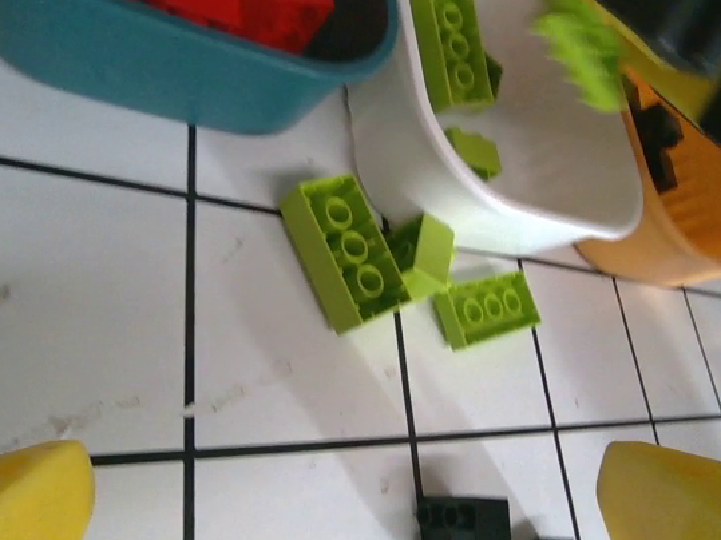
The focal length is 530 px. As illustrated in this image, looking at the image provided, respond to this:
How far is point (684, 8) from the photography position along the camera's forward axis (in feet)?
0.518

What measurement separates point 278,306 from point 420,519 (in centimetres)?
10.6

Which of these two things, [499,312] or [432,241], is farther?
[499,312]

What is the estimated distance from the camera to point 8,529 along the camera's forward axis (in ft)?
0.228

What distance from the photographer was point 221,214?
8.56 inches

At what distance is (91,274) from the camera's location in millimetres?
180

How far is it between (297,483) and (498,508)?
7.9 centimetres

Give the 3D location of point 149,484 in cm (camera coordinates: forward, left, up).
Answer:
(16.8, 6.9, -7.0)

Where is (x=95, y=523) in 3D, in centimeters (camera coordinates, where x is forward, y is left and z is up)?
(15.6, 8.1, -7.8)

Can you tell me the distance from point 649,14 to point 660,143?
0.828ft

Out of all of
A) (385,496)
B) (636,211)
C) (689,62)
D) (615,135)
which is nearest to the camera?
(689,62)

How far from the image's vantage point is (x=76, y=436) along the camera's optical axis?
0.528 feet

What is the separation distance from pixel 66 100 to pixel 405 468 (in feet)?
0.661

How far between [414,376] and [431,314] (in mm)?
35

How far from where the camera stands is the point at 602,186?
31.0 cm

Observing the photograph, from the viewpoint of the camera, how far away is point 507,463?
26.2 centimetres

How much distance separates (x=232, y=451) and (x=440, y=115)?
0.227 metres

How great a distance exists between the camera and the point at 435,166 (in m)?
0.218

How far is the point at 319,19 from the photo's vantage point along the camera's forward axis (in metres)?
0.232

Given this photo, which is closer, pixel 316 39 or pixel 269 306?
pixel 269 306

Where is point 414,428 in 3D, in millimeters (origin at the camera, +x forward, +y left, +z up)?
(237, -24, -71)

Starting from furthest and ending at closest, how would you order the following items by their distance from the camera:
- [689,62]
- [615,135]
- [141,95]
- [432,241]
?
[615,135] → [432,241] → [141,95] → [689,62]
